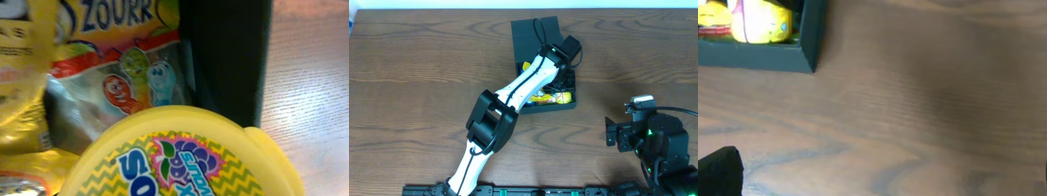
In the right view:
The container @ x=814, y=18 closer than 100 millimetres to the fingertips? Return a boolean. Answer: false
